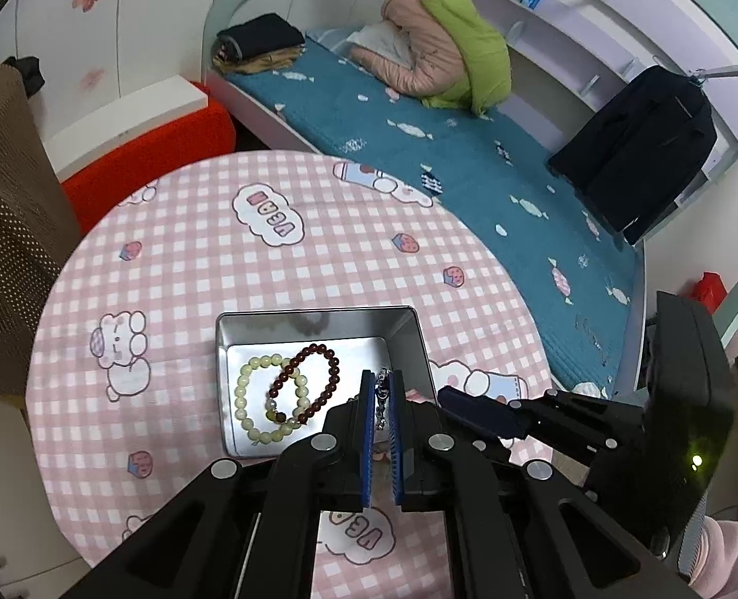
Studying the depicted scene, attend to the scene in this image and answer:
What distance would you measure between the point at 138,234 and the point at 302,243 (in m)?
0.18

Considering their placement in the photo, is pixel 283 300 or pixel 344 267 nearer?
pixel 283 300

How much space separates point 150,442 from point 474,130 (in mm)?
1427

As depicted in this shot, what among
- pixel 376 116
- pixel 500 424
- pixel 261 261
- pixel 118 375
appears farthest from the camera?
pixel 376 116

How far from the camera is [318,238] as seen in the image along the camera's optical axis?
0.33m

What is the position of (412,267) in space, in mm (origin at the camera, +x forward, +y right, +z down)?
(344, 47, -34)

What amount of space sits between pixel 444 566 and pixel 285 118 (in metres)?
1.09

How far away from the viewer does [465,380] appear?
0.30 meters

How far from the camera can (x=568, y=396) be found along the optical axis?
158 mm

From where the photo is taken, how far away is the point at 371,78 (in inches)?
44.58

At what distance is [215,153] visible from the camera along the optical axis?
1.02 m

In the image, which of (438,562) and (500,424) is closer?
(500,424)

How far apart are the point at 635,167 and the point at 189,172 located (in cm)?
148.4

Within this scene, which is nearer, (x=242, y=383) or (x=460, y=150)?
(x=242, y=383)

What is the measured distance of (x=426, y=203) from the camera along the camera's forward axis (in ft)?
1.31

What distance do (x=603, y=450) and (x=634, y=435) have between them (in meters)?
0.02

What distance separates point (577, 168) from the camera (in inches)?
44.62

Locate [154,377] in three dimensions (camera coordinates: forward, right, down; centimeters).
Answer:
(21.5, -17.8, 6.4)

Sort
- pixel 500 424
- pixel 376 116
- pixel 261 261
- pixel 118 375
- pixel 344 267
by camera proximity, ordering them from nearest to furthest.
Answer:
pixel 500 424 → pixel 118 375 → pixel 261 261 → pixel 344 267 → pixel 376 116

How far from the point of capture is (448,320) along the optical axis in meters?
0.33

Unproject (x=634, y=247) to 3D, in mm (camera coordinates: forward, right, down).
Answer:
(1200, 1351, -268)

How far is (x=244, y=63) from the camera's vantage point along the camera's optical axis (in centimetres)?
87.4

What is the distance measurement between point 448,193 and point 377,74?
72.9cm
